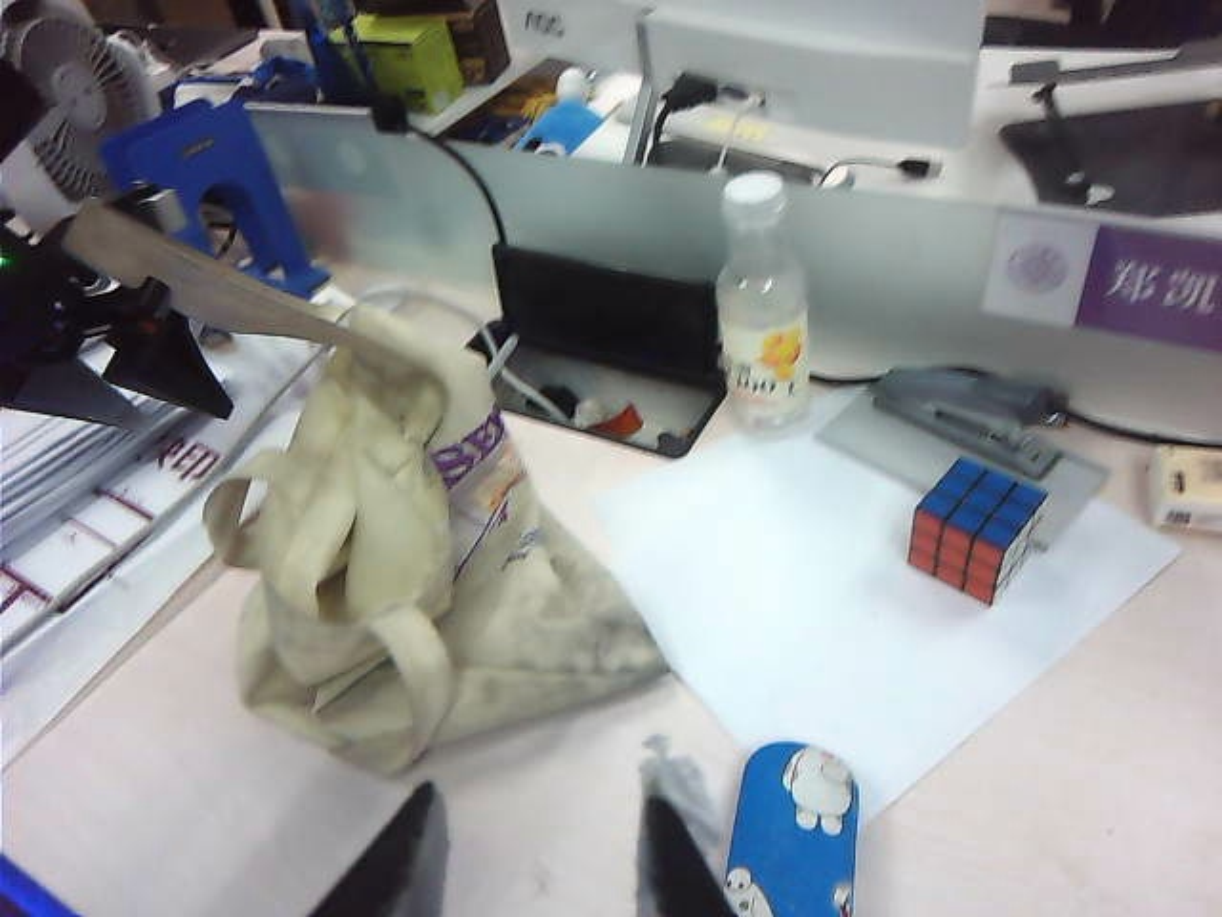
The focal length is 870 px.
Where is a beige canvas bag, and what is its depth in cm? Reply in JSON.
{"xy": [417, 482], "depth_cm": 46.8}
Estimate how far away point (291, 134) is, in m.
0.884
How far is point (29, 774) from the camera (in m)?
0.567
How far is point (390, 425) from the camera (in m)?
0.473
